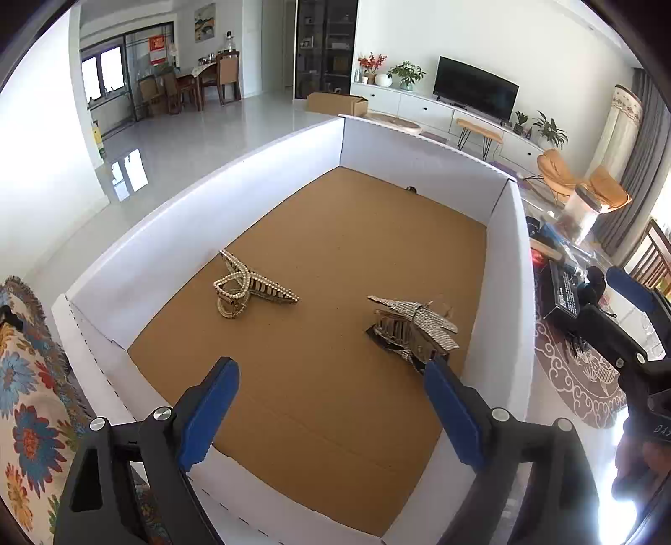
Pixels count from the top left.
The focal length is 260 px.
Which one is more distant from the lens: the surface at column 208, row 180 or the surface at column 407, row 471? Measured from the camera, the farther of the surface at column 208, row 180 and the surface at column 407, row 471 is the surface at column 208, row 180.
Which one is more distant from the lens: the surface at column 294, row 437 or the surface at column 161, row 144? Measured from the camera, the farther of the surface at column 294, row 437 and the surface at column 161, row 144 is the surface at column 161, row 144.
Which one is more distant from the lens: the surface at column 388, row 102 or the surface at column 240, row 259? Measured from the camera, the farther of the surface at column 388, row 102 and the surface at column 240, row 259 is the surface at column 388, row 102.
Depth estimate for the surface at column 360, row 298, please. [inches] The estimated depth of the surface at column 360, row 298 from the camera is 10.1 in.
